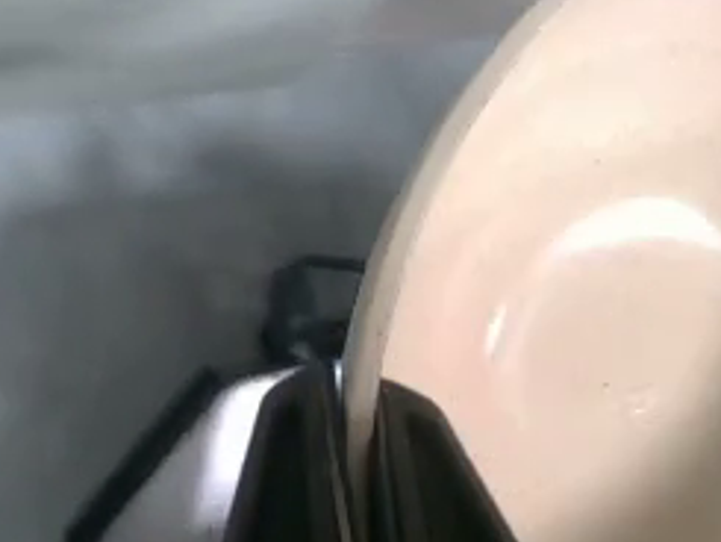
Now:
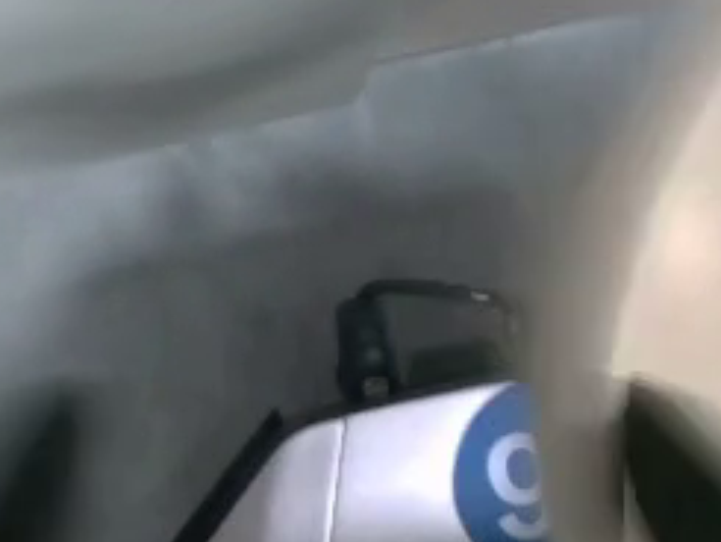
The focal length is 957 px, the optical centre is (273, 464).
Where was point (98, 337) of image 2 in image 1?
[5, 284]
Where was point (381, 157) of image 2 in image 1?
[286, 135]
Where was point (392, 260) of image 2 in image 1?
[291, 233]
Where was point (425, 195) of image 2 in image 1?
[324, 175]
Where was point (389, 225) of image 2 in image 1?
[290, 200]
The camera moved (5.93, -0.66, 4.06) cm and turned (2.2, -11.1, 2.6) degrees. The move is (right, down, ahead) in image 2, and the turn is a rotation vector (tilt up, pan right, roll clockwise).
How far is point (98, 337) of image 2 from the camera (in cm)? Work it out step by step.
In image 1: (5, 284)
Lens distortion: small
With the camera's turn undone = (5, 284) rotated by (-2.2, 11.1, -2.6) degrees = (191, 335)
Parallax in x = 191 - 98 = 93 px
Pixels from centre = 191 - 273 = -82 px
Depth = (focal length * move right - pixels from centre * move ahead) / parallax = (957 * 5.93 - (-82) * 4.06) / 93 = (5675.01 - (-332.92)) / 93 = 6007.93 / 93 = 64.6 cm
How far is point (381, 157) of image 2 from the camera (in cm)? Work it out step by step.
In image 1: (286, 135)
Lens distortion: small
With the camera's turn undone = (286, 135) rotated by (-2.2, 11.1, -2.6) degrees = (458, 165)
Parallax in x = 458 - 381 = 77 px
Pixels from centre = 458 - 273 = 185 px
Depth = (focal length * move right - pixels from centre * move ahead) / parallax = (957 * 5.93 - 185 * 4.06) / 77 = (5675.01 - 751.1) / 77 = 4923.91 / 77 = 63.9 cm
